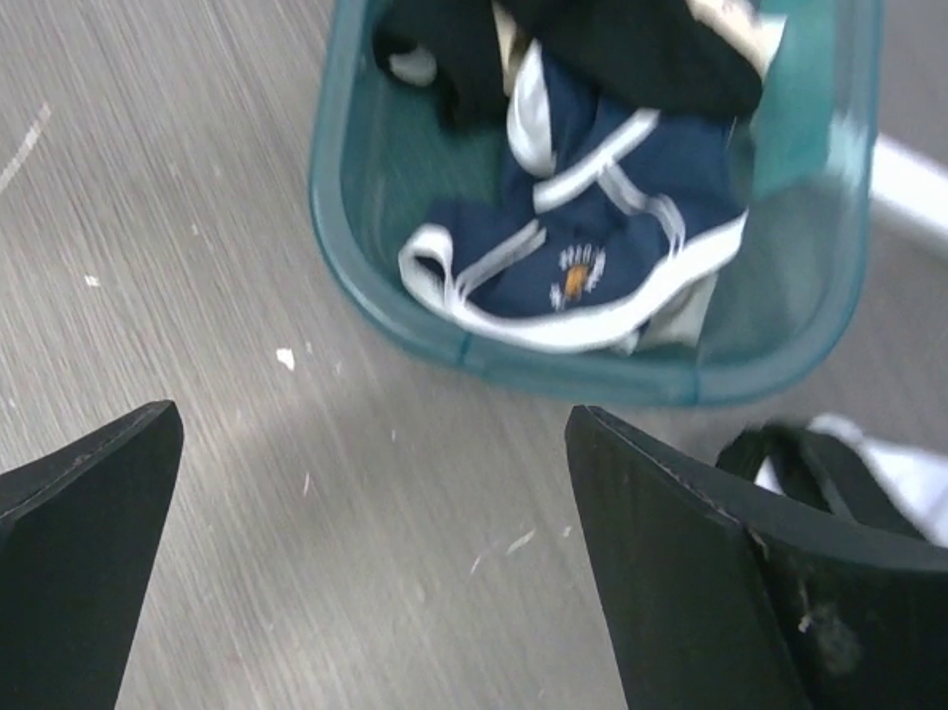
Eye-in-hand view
What lateral offset do the fingertips have to make up to be aligned with the black garment @ [595, 0] in m?
0.102 to the right
Looking at this photo, what's the depth of the black garment @ [595, 0] in m?
0.316
Quick check: fingertips to the bin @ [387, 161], along the approach axis, how far in m?
0.231
